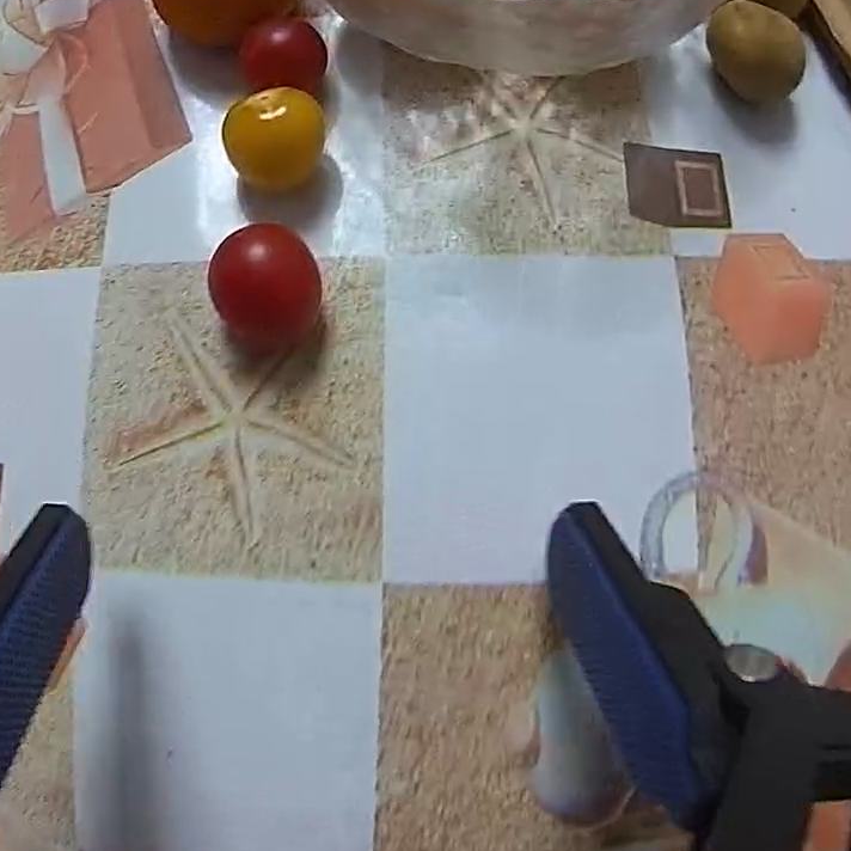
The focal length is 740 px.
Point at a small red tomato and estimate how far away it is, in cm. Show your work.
Pixel: (264, 277)
Opposite edges: (237, 229), (294, 341)
Apparent size = sqrt((294 - 237)^2 + (341 - 229)^2) = 126 px
Real size: about 2.3 cm
Distance = focal length * real size / apparent size = 740 * 2.3 / 126 = 13.5 cm
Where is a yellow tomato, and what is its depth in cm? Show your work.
Pixel: (271, 132)
Opposite edges: (222, 139), (323, 139)
Apparent size = 323 - 222 = 101 px
Real size: about 2.1 cm
Distance = focal length * real size / apparent size = 740 * 2.1 / 101 = 15.4 cm
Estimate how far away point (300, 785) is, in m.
0.122
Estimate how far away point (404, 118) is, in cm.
16.1
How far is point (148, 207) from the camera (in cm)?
16.3
